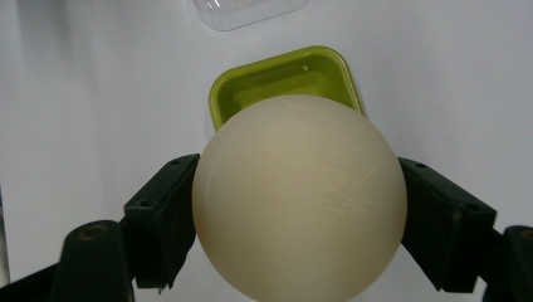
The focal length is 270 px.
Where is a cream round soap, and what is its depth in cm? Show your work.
Location: (301, 196)
Opposite edges: (192, 198), (405, 198)
Size in the image = 405 - 192 = 213 px
Actual size ≈ 6.3 cm
Distance = focal length × actual size / size in the image = 270 × 6.3 / 213 = 8.0 cm
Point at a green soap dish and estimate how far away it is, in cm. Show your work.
Location: (309, 71)
Opposite edges: (210, 94), (350, 78)
Size in the image = √((350 - 210)² + (94 - 78)²) = 141 px
Actual size ≈ 9.1 cm
Distance = focal length × actual size / size in the image = 270 × 9.1 / 141 = 17.4 cm
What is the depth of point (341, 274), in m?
0.07
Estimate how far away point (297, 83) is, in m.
0.20
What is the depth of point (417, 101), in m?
0.21
